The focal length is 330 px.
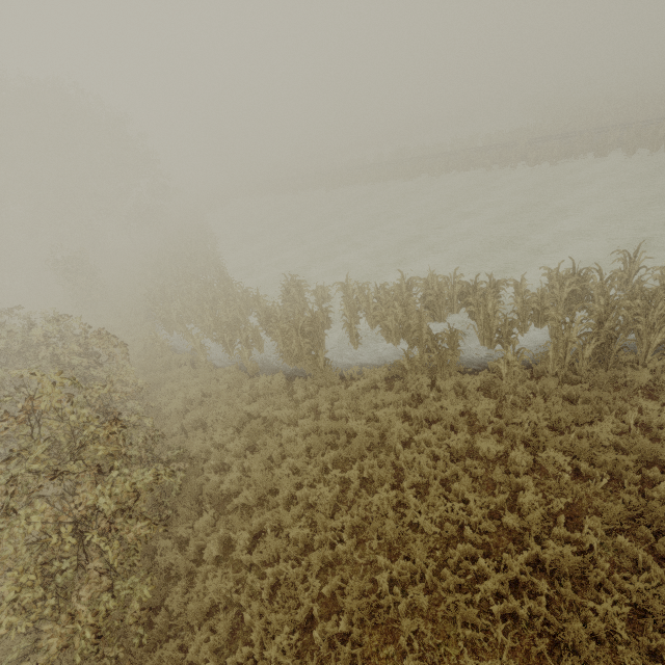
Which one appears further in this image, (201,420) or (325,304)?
(325,304)

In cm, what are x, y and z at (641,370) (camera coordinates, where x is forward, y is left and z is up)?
(792, -736, -90)

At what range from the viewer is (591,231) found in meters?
16.3

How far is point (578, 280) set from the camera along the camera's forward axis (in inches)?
415

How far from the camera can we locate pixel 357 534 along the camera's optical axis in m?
6.86

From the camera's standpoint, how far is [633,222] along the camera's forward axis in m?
15.9

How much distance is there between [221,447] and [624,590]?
8622 millimetres

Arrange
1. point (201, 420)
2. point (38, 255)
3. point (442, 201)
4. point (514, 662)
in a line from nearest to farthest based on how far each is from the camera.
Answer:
point (514, 662) → point (201, 420) → point (442, 201) → point (38, 255)

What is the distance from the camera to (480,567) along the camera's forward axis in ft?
19.0

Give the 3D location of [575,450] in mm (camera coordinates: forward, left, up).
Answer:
(6961, -5079, -2469)

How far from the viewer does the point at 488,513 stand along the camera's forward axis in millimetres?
6586

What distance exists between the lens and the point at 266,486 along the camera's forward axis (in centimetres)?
805

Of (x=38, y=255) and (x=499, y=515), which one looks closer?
(x=499, y=515)

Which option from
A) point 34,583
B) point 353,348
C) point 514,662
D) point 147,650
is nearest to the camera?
point 514,662

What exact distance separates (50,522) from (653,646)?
8.43 meters

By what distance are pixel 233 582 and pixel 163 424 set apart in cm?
570

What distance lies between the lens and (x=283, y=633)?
17.8ft

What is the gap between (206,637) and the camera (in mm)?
5855

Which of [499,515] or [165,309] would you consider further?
[165,309]

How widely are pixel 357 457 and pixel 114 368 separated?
25.4ft
